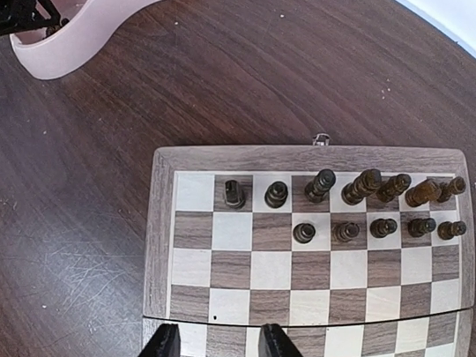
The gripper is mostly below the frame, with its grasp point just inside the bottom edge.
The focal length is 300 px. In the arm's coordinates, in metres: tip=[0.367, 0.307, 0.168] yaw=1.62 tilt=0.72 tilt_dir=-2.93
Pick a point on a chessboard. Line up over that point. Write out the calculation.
Chessboard: at (228, 270)
Spot straight below the gripper: (243, 299)
Offset right in the picture ≈ -0.010 m
Offset up in the picture ≈ 0.024 m
Picture right, in the arm's axes = (cos(yaw), sin(yaw)) = (cos(1.62), sin(1.62)) = (-0.049, 0.999)
Picture up, in the arm's axes = (-sin(yaw), cos(yaw)) = (-0.999, -0.049)
Move = offset right × picture right + offset up × picture up = -0.010 × (-0.049, 0.999) + 0.024 × (-0.999, -0.049) = (-0.023, -0.011) m
New position = tip + move = (0.367, 0.307) + (-0.023, -0.011) = (0.344, 0.296) m
Length of the move = √((-0.023)² + (-0.011)²) = 0.025 m
Lined up to begin with (within 0.02 m)? 0.025 ≥ 0.02, so no
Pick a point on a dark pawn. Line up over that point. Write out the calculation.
Dark pawn: at (316, 190)
Spot straight below the gripper: (243, 299)
Offset right in the picture ≈ 0.056 m
Offset up in the picture ≈ 0.074 m
Picture right, in the arm's axes = (cos(yaw), sin(yaw)) = (cos(1.62), sin(1.62)) = (-0.049, 0.999)
Picture up, in the arm's axes = (-sin(yaw), cos(yaw)) = (-0.999, -0.049)
Move = offset right × picture right + offset up × picture up = 0.056 × (-0.049, 0.999) + 0.074 × (-0.999, -0.049) = (-0.077, 0.052) m
New position = tip + move = (0.367, 0.307) + (-0.077, 0.052) = (0.290, 0.359) m
Length of the move = √((-0.077)² + 0.052²) = 0.093 m
Lined up to begin with (within 0.02 m)? 0.093 ≥ 0.02, so no
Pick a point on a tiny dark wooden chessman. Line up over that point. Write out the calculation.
Tiny dark wooden chessman: at (397, 185)
Spot straight below the gripper: (243, 299)
Offset right in the picture ≈ 0.116 m
Offset up in the picture ≈ 0.073 m
Picture right, in the arm's axes = (cos(yaw), sin(yaw)) = (cos(1.62), sin(1.62)) = (-0.049, 0.999)
Picture up, in the arm's axes = (-sin(yaw), cos(yaw)) = (-0.999, -0.049)
Move = offset right × picture right + offset up × picture up = 0.116 × (-0.049, 0.999) + 0.073 × (-0.999, -0.049) = (-0.079, 0.112) m
New position = tip + move = (0.367, 0.307) + (-0.079, 0.112) = (0.288, 0.419) m
Length of the move = √((-0.079)² + 0.112²) = 0.137 m
Lined up to begin with (within 0.02 m)? 0.137 ≥ 0.02, so no
